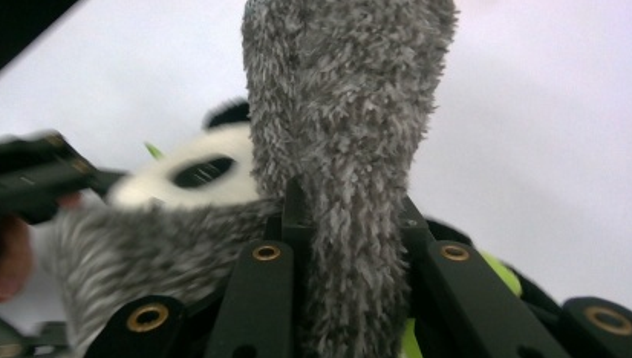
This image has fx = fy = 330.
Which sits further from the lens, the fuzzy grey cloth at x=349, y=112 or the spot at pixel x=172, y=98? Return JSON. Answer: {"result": "spot at pixel x=172, y=98"}
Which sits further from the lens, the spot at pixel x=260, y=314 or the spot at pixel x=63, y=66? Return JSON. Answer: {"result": "spot at pixel x=63, y=66"}
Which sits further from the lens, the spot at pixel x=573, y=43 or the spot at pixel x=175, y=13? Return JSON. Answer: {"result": "spot at pixel x=175, y=13"}
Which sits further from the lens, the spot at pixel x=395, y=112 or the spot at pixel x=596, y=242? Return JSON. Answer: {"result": "spot at pixel x=596, y=242"}
